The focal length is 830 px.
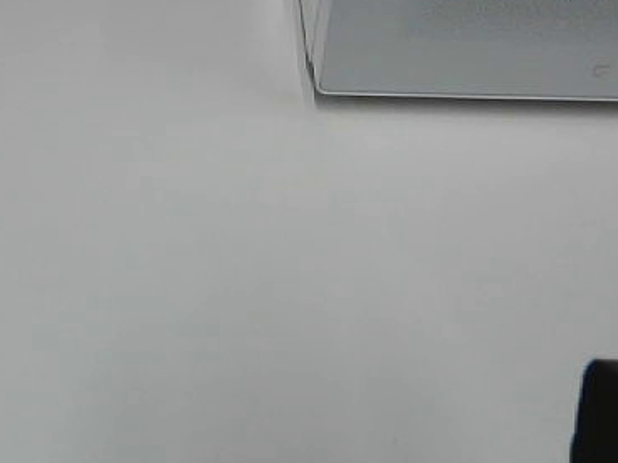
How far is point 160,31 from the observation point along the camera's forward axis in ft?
1.80

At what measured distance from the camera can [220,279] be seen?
417mm

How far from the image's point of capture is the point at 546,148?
504 millimetres

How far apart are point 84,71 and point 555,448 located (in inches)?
13.53

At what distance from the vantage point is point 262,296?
0.41m

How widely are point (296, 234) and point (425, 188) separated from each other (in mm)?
81

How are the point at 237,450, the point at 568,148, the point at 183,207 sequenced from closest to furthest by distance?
the point at 237,450, the point at 183,207, the point at 568,148

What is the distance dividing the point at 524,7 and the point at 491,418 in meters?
0.23

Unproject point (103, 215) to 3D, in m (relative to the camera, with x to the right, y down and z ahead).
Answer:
(-0.110, -0.008, 0.435)

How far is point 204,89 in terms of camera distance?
513 millimetres

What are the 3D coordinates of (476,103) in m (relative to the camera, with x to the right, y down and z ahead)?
(0.103, -0.080, 0.525)

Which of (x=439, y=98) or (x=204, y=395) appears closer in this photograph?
(x=204, y=395)

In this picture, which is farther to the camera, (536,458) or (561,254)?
(561,254)

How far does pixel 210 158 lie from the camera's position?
1.554 ft

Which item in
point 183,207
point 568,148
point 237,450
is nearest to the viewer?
point 237,450

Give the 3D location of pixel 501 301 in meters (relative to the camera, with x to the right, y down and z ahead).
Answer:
(0.096, 0.035, 0.428)

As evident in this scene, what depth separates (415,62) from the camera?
1.600ft

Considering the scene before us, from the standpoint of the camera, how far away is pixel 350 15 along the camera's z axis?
0.46m

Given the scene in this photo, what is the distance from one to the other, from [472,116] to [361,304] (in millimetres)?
164

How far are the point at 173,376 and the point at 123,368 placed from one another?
2.4cm

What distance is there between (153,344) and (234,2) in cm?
29.0

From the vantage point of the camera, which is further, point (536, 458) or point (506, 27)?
point (506, 27)

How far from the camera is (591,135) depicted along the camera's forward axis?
0.52 m
